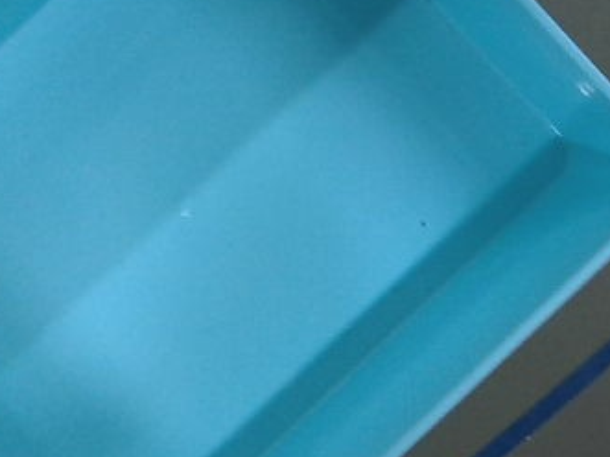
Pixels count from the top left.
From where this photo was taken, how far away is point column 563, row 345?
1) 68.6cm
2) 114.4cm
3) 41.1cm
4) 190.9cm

3)

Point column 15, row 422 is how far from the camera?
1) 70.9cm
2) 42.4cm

2)

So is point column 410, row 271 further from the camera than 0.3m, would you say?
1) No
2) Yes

2)

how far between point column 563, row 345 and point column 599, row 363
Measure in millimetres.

20mm

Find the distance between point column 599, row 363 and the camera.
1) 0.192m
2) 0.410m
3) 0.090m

2)

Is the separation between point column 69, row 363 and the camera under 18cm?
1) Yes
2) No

2)

